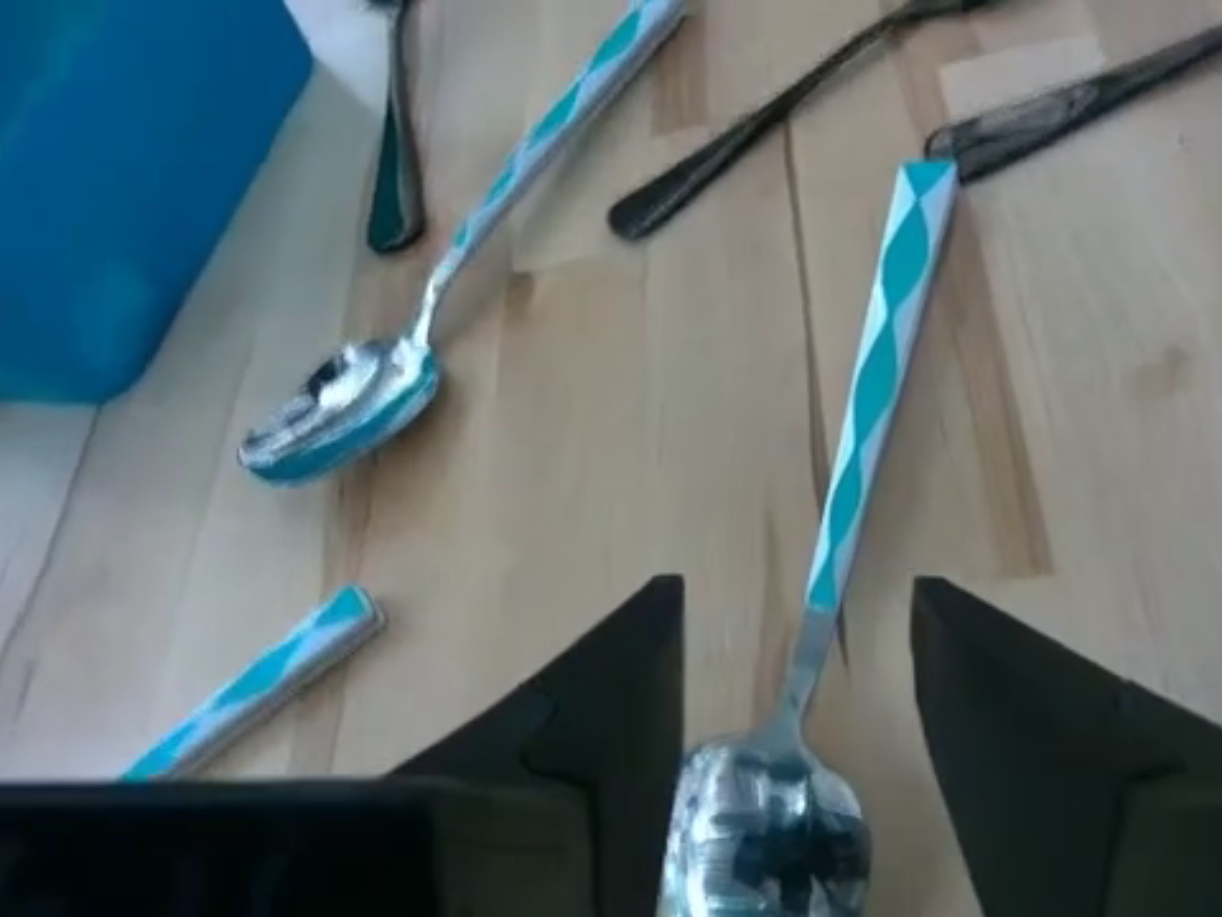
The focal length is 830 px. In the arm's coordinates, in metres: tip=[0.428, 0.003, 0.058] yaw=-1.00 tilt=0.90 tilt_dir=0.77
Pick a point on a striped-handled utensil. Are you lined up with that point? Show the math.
Striped-handled utensil: at (765, 831)
Where the gripper would land if lowered vertically: (857, 719)
Error right in the image ≈ -0.016 m
Error up in the image ≈ -0.022 m
Image right, in the arm's axes = (cos(yaw), sin(yaw)) = (cos(-1.00), sin(-1.00)) = (0.540, -0.841)
Image up, in the arm's axes = (-sin(yaw), cos(yaw)) = (0.841, 0.540)
Move = error right * image right + error up * image up = -0.016 * (0.540, -0.841) + (-0.022) * (0.841, 0.540) = (-0.027, 0.002) m
Target = tip + move = (0.428, 0.003) + (-0.027, 0.002) = (0.401, 0.005) m
Distance to move = sqrt((-0.027)^2 + 0.002^2) = 0.027 m
Lined up (within 0.02 m)? 0.027 >= 0.02, so no
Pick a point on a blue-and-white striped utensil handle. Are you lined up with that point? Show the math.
Blue-and-white striped utensil handle: at (342, 625)
Where the gripper would land if lowered vertically: (857, 719)
Error right in the image ≈ -0.116 m
Error up in the image ≈ 0.025 m
Image right, in the arm's axes = (cos(yaw), sin(yaw)) = (cos(-1.00), sin(-1.00)) = (0.540, -0.841)
Image up, in the arm's axes = (-sin(yaw), cos(yaw)) = (0.841, 0.540)
Move = error right * image right + error up * image up = -0.116 * (0.540, -0.841) + 0.025 * (0.841, 0.540) = (-0.042, 0.111) m
Target = tip + move = (0.428, 0.003) + (-0.042, 0.111) = (0.386, 0.114) m
Distance to move = sqrt((-0.042)^2 + 0.111^2) = 0.119 m
Lined up (within 0.02 m)? 0.119 >= 0.02, so no
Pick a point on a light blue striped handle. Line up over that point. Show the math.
Light blue striped handle: at (925, 187)
Where the gripper would land if lowered vertically: (857, 719)
Error right in the image ≈ 0.029 m
Error up in the image ≈ 0.125 m
Image right, in the arm's axes = (cos(yaw), sin(yaw)) = (cos(-1.00), sin(-1.00)) = (0.540, -0.841)
Image up, in the arm's axes = (-sin(yaw), cos(yaw)) = (0.841, 0.540)
Move = error right * image right + error up * image up = 0.029 * (0.540, -0.841) + 0.125 * (0.841, 0.540) = (0.121, 0.043) m
Target = tip + move = (0.428, 0.003) + (0.121, 0.043) = (0.549, 0.046) m
Distance to move = sqrt(0.121^2 + 0.043^2) = 0.128 m
Lined up to begin with (within 0.02 m)? 0.128 >= 0.02, so no
